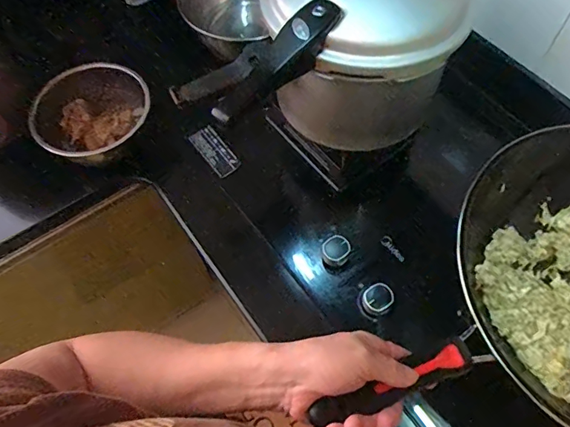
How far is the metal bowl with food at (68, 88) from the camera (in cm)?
75.0
